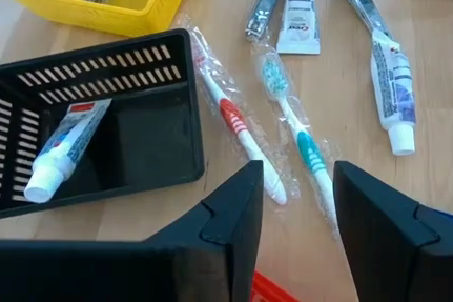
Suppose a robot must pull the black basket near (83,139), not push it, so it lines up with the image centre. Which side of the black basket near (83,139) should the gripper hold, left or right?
right
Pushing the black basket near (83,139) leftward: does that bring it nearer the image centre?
no
